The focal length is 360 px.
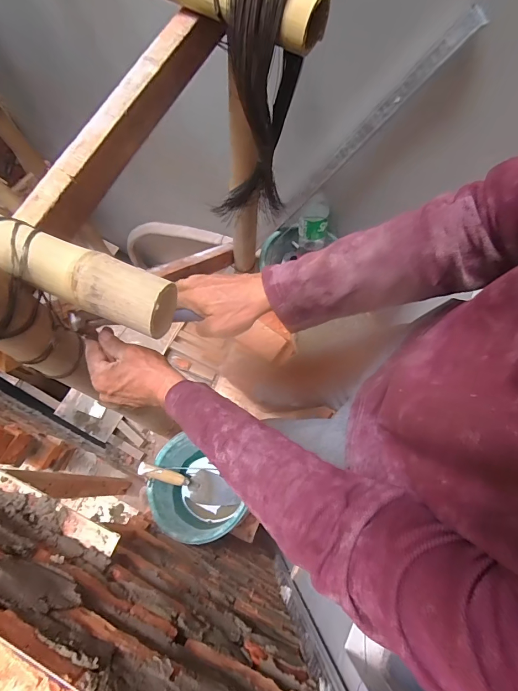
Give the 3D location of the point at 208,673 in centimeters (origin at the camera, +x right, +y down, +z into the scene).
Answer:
(-5.6, 36.0, 36.7)

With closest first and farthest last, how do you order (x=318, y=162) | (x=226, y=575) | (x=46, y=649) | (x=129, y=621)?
(x=46, y=649) < (x=129, y=621) < (x=226, y=575) < (x=318, y=162)

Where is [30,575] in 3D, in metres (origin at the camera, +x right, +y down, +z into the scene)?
(-0.254, 0.256, 0.373)

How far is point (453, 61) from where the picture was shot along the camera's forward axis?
2.163ft

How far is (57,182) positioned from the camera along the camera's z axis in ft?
1.43

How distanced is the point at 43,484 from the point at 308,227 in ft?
3.10

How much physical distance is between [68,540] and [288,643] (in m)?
0.39

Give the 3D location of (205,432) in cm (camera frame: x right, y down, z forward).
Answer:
(-5.5, 9.0, 36.1)

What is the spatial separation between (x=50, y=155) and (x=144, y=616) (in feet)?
5.34

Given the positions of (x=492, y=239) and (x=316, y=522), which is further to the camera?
(x=492, y=239)

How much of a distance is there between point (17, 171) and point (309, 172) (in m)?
1.24

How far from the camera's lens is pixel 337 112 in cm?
85.7

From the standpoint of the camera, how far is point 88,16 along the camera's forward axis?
3.159 ft

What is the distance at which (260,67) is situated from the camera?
1.756 feet

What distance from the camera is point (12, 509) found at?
19.71 inches

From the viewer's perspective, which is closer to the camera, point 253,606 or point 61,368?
point 61,368

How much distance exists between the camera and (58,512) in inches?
20.77

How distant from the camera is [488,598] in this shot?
0.552ft

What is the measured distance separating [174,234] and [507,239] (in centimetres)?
127.6

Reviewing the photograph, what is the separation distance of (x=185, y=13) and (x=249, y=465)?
1.989 ft

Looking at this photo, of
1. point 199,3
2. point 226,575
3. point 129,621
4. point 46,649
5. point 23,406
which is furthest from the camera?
point 23,406

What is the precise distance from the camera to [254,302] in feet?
1.33
